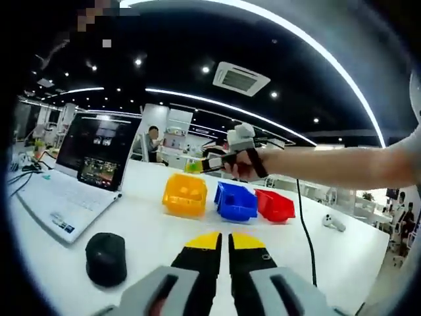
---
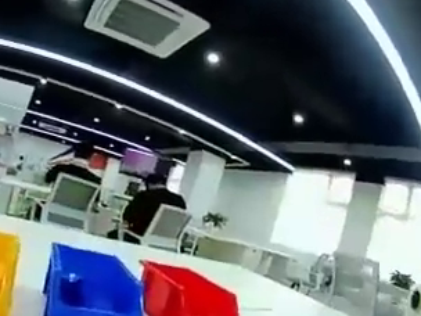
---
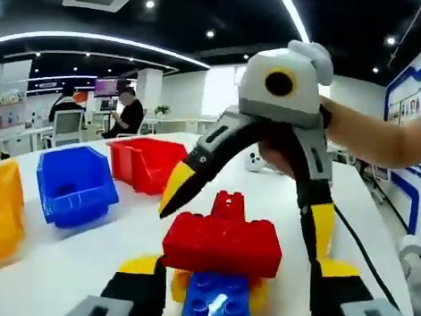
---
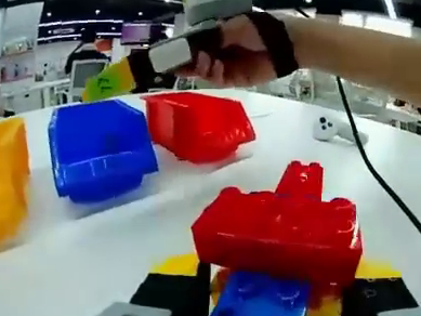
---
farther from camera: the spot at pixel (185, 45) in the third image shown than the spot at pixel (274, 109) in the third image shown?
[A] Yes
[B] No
A
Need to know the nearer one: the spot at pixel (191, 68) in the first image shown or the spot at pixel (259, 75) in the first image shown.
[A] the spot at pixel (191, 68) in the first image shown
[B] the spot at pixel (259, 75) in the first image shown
B
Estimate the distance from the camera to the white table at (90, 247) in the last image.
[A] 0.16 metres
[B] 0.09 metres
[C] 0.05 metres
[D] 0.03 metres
A
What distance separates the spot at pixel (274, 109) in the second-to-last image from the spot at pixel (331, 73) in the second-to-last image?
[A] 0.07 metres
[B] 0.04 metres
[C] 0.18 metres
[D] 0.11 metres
A
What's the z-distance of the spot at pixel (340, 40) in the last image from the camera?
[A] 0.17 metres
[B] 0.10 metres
A
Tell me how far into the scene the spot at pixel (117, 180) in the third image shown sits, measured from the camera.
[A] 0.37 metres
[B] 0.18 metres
A
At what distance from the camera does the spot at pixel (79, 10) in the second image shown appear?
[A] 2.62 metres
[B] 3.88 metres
A
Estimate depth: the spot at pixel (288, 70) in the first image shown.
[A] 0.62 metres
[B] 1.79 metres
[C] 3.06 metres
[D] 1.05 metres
B
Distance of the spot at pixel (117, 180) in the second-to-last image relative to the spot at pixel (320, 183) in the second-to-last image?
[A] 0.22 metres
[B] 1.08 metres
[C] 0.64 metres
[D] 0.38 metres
D
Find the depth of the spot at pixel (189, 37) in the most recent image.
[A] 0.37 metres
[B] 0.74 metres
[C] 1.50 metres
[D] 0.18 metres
D
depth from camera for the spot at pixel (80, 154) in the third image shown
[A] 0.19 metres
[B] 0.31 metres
B
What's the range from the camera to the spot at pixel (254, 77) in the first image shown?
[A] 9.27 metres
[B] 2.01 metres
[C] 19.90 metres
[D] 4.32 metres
B
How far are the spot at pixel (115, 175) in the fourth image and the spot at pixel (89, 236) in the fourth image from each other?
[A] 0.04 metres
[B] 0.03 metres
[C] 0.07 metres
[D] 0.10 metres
C
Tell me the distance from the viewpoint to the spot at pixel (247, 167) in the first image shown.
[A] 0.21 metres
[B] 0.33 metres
B
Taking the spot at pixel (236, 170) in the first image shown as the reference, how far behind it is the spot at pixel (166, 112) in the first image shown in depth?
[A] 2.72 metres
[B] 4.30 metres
B
